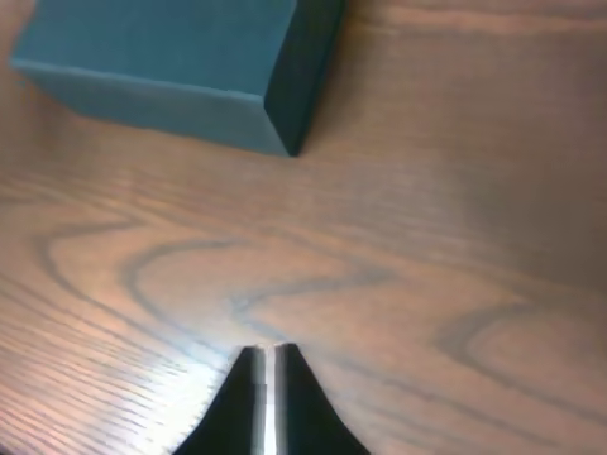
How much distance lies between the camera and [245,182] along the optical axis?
312mm

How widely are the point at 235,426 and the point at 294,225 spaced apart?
0.236 m

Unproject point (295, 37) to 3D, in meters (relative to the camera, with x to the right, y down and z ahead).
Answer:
(-0.005, -0.114, 0.244)

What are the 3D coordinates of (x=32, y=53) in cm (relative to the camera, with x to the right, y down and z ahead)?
(-19.1, -12.3, 26.9)

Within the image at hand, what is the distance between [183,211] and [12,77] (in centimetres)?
26.6

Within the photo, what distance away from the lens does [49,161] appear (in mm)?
359

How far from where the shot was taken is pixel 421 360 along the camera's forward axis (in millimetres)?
258

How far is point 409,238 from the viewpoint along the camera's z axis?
0.911 feet

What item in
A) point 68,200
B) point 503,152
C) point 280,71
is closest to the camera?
point 280,71

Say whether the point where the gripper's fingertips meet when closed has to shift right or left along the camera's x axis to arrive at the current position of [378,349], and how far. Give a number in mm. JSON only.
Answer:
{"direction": "right", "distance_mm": 56}

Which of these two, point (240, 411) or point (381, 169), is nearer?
point (240, 411)

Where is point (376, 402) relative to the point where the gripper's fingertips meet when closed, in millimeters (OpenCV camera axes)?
(53, 73, 163)

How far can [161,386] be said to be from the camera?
0.941ft

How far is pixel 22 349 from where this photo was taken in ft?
1.043

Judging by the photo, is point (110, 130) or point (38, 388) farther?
point (110, 130)

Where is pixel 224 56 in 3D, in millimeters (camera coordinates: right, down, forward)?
(-46, -100, 235)

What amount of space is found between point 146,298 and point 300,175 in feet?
0.495

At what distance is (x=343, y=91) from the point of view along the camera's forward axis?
314mm

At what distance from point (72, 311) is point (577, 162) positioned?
37.5 cm

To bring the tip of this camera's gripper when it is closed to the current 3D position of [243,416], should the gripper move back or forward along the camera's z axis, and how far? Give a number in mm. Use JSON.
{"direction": "back", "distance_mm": 29}

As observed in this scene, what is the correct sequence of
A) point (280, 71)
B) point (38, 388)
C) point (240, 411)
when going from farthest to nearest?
point (38, 388)
point (280, 71)
point (240, 411)

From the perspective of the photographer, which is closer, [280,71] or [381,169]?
[280,71]

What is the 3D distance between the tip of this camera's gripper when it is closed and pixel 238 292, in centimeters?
20.1

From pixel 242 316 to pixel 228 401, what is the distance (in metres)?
0.223

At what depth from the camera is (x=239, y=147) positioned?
31.2 centimetres

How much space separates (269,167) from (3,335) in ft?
0.881

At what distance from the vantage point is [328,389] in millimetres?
265
